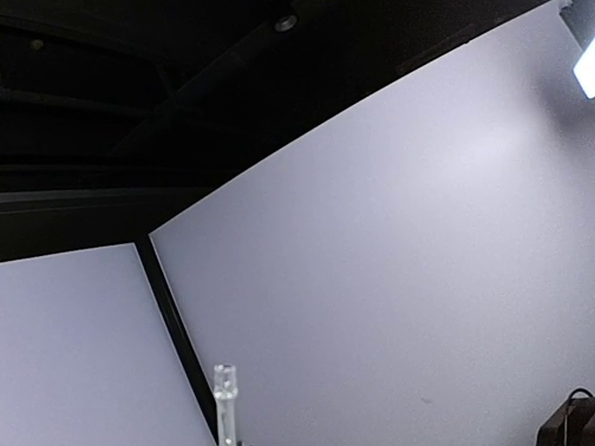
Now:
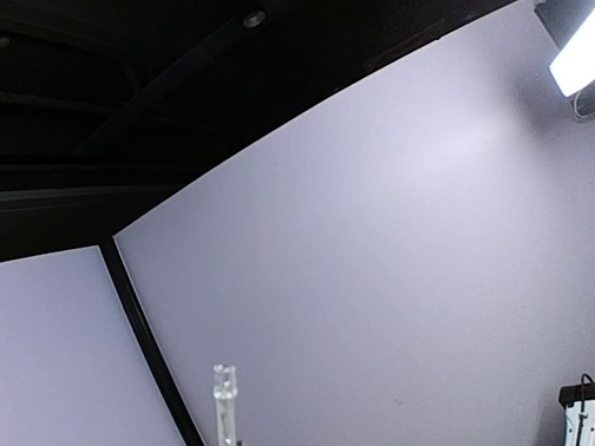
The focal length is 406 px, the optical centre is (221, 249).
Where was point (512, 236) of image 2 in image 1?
[539, 237]
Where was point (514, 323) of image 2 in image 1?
[540, 324]
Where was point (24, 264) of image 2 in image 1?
[61, 259]
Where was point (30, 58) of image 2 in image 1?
[64, 60]
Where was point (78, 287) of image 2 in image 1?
[114, 282]
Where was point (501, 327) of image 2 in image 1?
[527, 327]
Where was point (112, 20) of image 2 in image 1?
[146, 23]
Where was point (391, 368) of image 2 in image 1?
[419, 367]
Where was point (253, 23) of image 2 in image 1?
[285, 27]
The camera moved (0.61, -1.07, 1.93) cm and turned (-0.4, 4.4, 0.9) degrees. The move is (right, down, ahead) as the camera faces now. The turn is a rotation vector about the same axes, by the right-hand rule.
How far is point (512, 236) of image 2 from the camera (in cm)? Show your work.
In image 1: (539, 237)
Lens distortion: too large to triangulate
Depth by eye ≈ 52.0 cm
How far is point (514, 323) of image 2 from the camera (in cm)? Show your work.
In image 1: (540, 324)
Lens distortion: too large to triangulate
Depth by eye ≈ 53.3 cm
